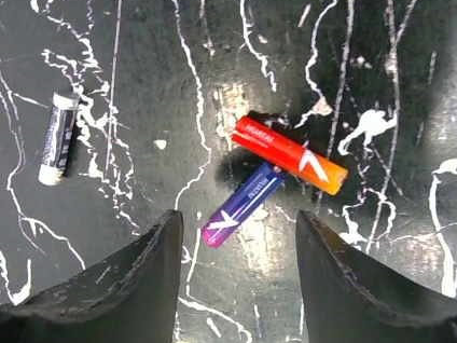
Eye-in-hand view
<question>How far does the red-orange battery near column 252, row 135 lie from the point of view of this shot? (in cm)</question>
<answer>15.0</answer>
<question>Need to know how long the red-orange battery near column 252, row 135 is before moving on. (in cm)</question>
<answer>4.2</answer>
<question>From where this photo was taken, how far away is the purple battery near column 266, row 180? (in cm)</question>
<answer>15.3</answer>
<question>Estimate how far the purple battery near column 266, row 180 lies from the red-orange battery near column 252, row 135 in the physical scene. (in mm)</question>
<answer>17</answer>
